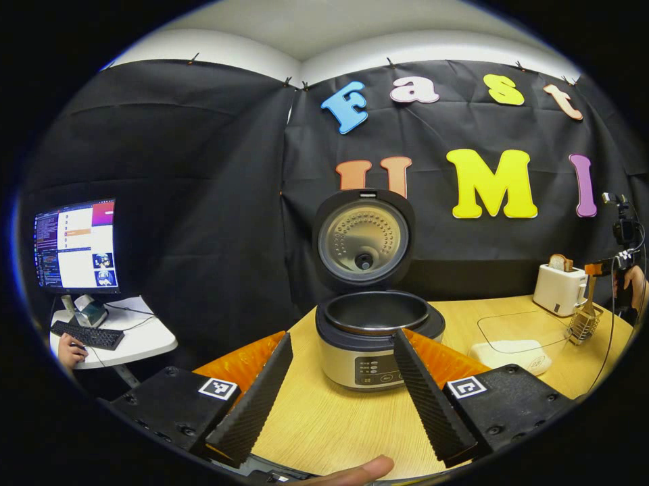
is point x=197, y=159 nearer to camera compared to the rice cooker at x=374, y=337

No

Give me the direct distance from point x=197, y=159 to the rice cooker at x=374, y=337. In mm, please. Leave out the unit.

893

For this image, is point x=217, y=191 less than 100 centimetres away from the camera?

Yes

